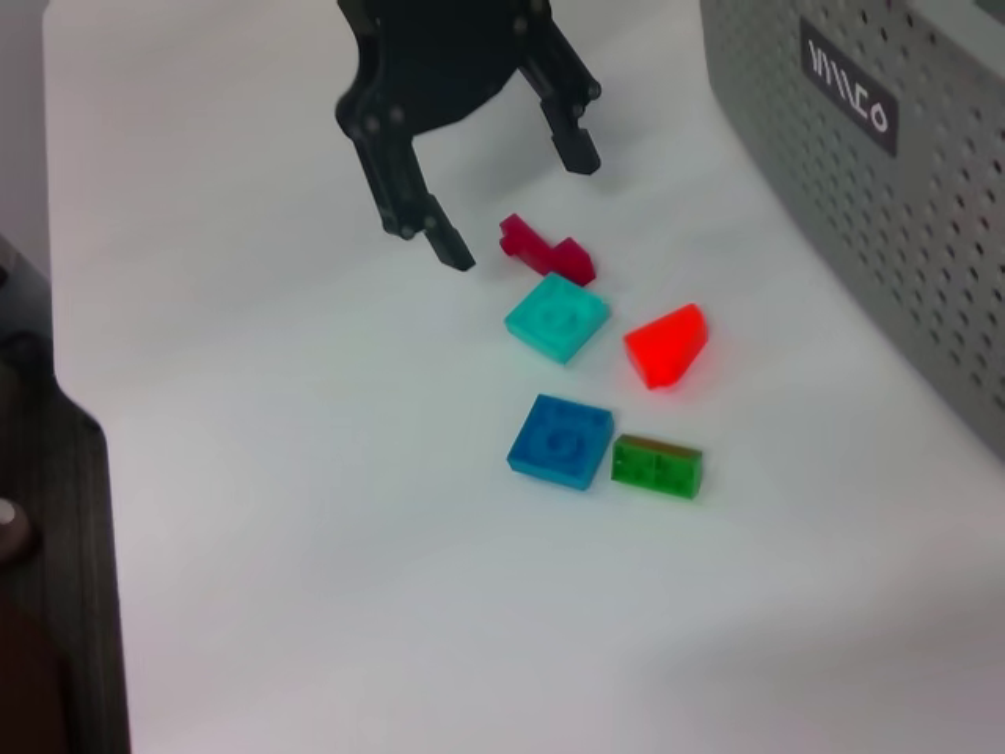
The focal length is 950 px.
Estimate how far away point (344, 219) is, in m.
0.48
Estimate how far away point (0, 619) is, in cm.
125.4
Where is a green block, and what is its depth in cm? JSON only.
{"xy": [650, 464], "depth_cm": 34.7}
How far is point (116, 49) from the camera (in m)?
0.64
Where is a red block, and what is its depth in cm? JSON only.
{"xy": [665, 346], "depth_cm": 37.0}
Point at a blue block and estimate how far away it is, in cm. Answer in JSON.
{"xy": [562, 440], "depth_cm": 36.3}
